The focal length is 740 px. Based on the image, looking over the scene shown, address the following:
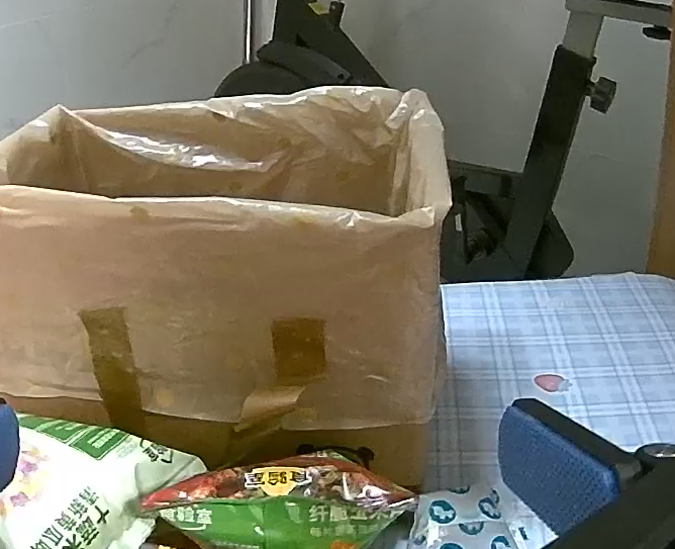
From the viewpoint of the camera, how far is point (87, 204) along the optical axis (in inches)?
15.06

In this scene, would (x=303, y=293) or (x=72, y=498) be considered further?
(x=303, y=293)

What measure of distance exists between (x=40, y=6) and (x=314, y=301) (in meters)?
1.229

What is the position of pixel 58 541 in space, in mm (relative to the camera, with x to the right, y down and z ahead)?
(-131, 131, 330)

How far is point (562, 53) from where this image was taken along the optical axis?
1.081 m

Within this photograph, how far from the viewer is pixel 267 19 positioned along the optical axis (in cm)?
174.6

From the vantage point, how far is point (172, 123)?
551 mm

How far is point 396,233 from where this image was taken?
368 millimetres

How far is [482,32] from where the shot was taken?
1.441 meters

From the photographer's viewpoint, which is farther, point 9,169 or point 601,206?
point 601,206

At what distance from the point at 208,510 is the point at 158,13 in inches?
56.05

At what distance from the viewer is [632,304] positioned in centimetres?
69.8

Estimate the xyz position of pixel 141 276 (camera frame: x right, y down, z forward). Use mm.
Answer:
(-104, 2, 396)

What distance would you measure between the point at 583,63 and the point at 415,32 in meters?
0.562

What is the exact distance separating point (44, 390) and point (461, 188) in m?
0.866

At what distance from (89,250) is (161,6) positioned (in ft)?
4.351

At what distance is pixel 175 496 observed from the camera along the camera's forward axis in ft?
1.177

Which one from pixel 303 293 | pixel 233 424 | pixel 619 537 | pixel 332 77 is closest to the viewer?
pixel 619 537

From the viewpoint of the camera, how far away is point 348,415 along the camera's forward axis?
42.8 cm

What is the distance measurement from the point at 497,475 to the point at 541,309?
0.755ft

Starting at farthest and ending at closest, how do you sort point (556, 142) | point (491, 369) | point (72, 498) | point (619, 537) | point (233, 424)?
point (556, 142)
point (491, 369)
point (233, 424)
point (72, 498)
point (619, 537)

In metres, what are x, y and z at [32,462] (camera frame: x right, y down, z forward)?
(-0.150, 0.097, 0.350)

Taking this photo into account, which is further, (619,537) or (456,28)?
(456,28)
